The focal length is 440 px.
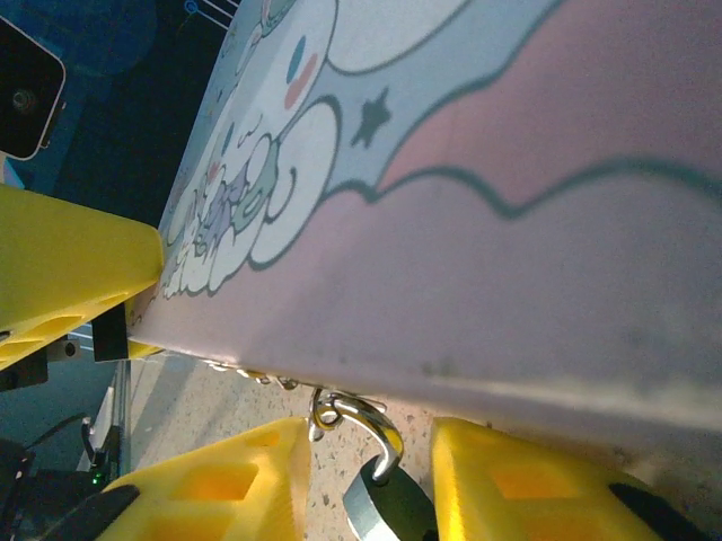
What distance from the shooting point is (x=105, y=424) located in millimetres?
617

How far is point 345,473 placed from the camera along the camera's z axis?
146 mm

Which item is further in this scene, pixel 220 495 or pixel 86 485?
pixel 86 485

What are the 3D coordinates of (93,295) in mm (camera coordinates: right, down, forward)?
(-64, 5, 104)

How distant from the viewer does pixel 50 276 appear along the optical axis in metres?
0.098

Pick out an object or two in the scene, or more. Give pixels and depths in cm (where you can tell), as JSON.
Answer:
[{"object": "tin", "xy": [508, 259]}, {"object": "padlock", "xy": [384, 507], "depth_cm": 9.4}]

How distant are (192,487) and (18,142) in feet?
0.544

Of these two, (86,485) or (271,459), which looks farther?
(86,485)

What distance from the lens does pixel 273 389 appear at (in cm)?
21.2

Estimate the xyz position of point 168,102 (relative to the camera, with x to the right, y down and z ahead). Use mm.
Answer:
(-292, -261, 660)

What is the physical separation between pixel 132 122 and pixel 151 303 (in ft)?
2.132

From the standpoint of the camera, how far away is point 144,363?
20.56 inches

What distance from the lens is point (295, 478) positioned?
0.237 feet

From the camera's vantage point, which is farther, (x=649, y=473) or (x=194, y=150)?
(x=194, y=150)

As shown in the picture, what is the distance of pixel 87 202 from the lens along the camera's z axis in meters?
0.644

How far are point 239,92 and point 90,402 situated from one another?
77.6 centimetres

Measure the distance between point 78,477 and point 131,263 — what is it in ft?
1.414

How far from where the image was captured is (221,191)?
8.4 centimetres
